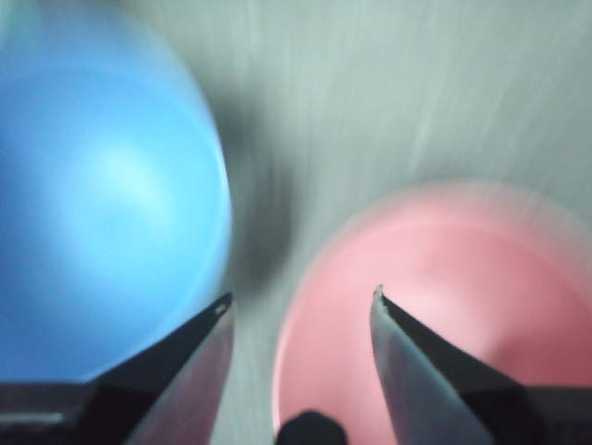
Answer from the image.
Input: distance camera the blue bowl at <102, 206>
(Unit: meters)
Output: 0.235 meters.
Input: How far does the point at <160, 425> lie from the point of view of this shot in meters?
Output: Somewhere near 0.078 meters.
Input: How far back from the lens is the point at <281, 30> in meters?
Output: Roughly 0.248 meters.
Input: Say the depth of the point at <350, 370>. (Unit: meters)
Output: Close to 0.221 meters.
